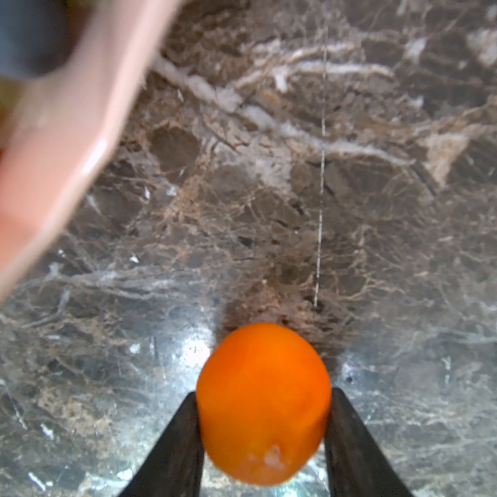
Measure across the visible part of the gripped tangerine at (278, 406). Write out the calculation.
Physical size ~ 4.0 cm
Edge pixels: (196, 390), (327, 417)
Apparent size = sqrt((327 - 196)**2 + (417 - 390)**2) = 134 px
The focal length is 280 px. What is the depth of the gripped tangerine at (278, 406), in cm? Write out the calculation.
Depth = focal length * physical size / apparent size = 280 * 4.0 / 134 = 8.4 cm
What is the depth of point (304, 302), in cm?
9.9
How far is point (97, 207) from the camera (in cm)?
9.6
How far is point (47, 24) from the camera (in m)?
0.045
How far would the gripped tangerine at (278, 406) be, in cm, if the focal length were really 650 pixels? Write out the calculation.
Depth = focal length * physical size / apparent size = 650 * 4.0 / 134 = 19.4 cm
